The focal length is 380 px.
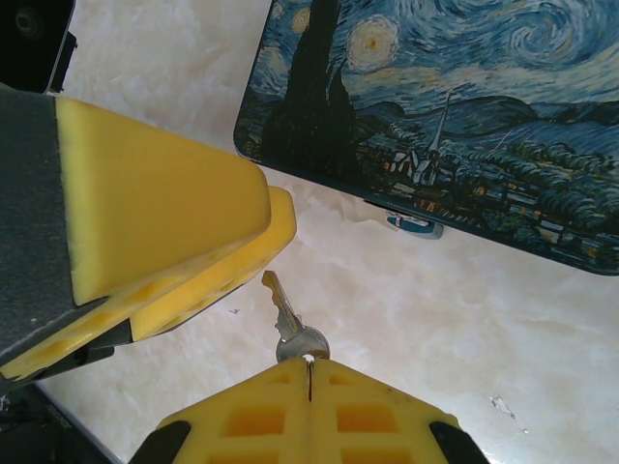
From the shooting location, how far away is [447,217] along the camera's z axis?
13.7cm

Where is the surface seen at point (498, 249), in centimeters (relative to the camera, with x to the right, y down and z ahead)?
(9.7, 0.7, 19.5)

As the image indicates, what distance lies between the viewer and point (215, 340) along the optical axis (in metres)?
0.29

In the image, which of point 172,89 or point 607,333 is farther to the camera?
point 172,89

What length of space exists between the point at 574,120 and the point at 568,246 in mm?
40

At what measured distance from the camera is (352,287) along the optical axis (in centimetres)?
23.5

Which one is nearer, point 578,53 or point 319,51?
point 578,53

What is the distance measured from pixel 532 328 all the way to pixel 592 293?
31 millimetres

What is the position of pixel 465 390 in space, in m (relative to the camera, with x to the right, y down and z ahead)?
(0.082, 0.081, 0.199)

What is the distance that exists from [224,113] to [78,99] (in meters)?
0.22

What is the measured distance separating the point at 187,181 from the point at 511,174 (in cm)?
10.7

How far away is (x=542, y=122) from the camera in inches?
4.85

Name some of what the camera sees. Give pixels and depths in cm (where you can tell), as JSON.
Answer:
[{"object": "table", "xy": [455, 318], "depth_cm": 20.4}, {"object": "tin", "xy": [463, 117], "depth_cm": 13.6}, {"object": "padlock", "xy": [413, 224]}, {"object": "silvery key", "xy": [289, 328], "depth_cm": 10.6}]

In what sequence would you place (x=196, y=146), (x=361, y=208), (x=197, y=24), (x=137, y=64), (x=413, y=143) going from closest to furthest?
(x=196, y=146)
(x=413, y=143)
(x=361, y=208)
(x=197, y=24)
(x=137, y=64)

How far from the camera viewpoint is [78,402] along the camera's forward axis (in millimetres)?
374

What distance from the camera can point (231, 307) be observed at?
282 millimetres

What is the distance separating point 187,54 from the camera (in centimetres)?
32.3

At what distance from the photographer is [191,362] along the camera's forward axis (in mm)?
300
